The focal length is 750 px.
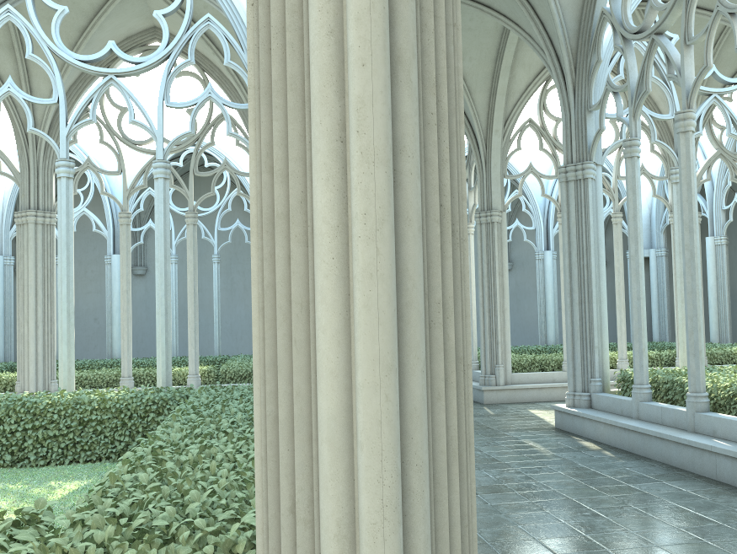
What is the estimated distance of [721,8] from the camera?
8.01m

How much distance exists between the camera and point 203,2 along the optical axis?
13.7 metres

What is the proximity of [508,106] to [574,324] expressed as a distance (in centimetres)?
628

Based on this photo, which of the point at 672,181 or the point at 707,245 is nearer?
the point at 672,181

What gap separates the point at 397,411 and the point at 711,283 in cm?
2198

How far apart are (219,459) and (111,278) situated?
19.8 meters

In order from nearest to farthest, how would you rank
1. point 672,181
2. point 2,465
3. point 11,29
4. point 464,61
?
1. point 2,465
2. point 672,181
3. point 11,29
4. point 464,61

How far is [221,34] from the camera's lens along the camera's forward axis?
10840mm

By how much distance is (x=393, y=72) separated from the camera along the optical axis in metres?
2.24

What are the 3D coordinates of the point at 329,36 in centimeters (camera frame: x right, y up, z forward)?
(-11, 71, 222)

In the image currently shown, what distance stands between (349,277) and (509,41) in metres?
13.8

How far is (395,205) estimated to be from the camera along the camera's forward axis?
7.26ft

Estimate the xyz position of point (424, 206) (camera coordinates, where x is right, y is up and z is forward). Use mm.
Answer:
(171, 217, 2299)

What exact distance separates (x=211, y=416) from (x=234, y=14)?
6.70 meters

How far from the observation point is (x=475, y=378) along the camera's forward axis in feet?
56.1

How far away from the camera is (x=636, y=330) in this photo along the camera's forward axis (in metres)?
9.72

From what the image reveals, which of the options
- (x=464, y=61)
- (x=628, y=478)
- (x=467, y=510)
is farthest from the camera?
(x=464, y=61)

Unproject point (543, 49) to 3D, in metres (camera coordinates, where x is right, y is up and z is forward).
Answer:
(2.73, 3.54, 11.65)

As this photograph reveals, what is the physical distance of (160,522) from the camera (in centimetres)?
286

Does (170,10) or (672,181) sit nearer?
(170,10)

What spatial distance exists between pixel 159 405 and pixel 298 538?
7.60 meters

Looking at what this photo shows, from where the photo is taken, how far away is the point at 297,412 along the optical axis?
2231mm

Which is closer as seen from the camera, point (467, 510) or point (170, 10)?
point (467, 510)
